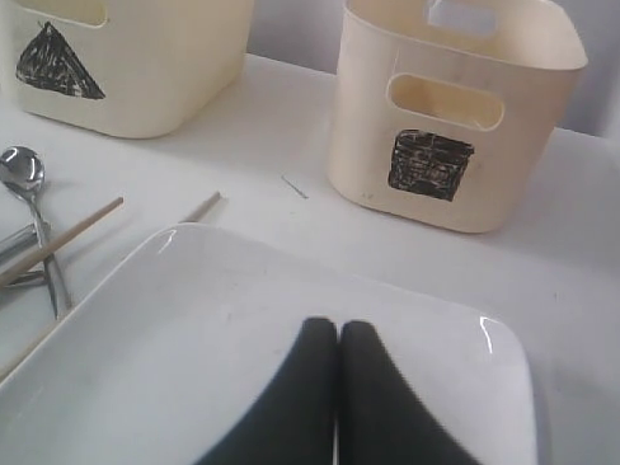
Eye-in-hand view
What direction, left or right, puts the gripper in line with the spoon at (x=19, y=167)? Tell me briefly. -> The lateral correction needed for the spoon at (x=19, y=167) is to the left.
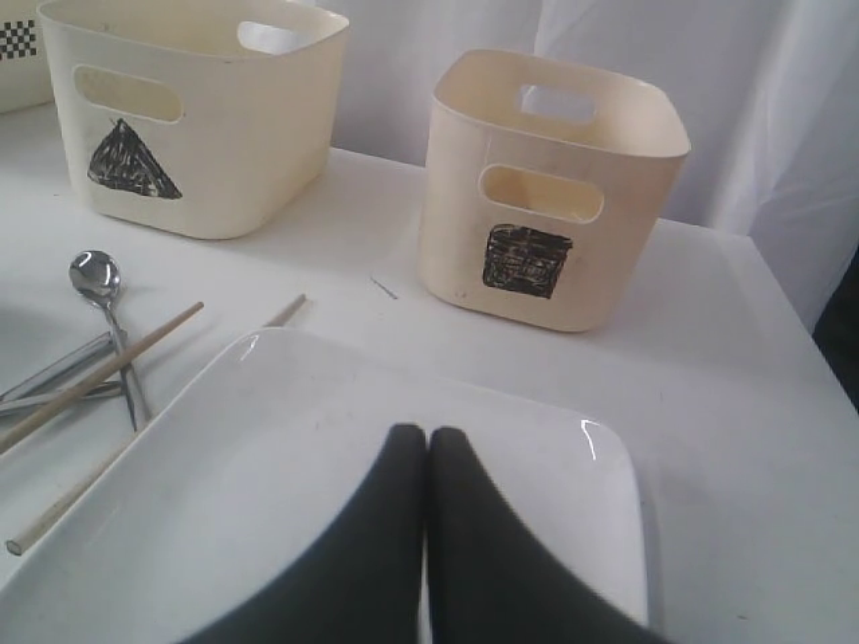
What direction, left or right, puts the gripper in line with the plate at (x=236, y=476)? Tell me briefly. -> The lateral correction needed for the plate at (x=236, y=476) is to the left.
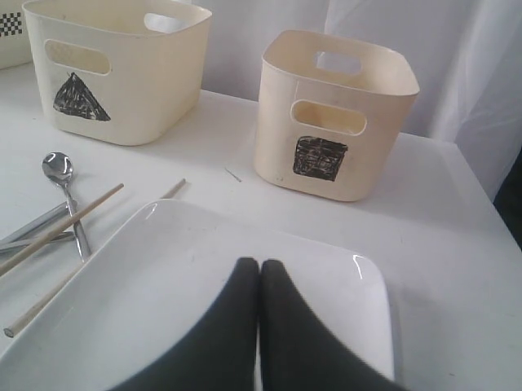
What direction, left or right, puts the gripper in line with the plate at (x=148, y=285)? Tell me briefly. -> The lateral correction needed for the plate at (x=148, y=285) is to the left.
